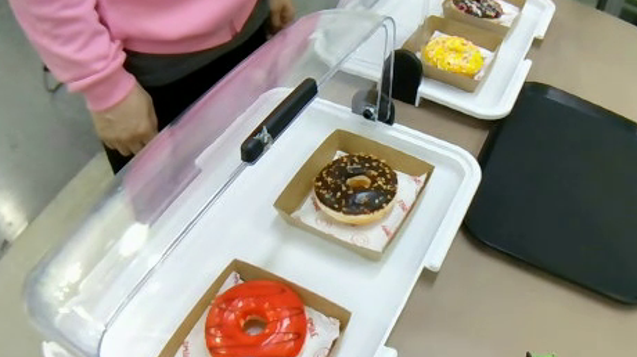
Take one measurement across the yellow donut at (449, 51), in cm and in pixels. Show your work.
Actual size ≈ 9.0 cm
Opposite edges: (426, 45), (483, 64)
Apparent size = sqrt((483 - 426)^2 + (64 - 45)^2) = 60 px
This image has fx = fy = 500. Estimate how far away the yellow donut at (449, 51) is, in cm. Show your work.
Depth = focal length * actual size / apparent size = 500 * 9.0 / 60 = 75.0 cm
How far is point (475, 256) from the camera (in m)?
0.54
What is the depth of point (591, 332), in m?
0.49
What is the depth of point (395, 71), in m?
0.63
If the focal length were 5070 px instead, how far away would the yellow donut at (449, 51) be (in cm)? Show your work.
Depth = focal length * actual size / apparent size = 5070 * 9.0 / 60 = 760.5 cm
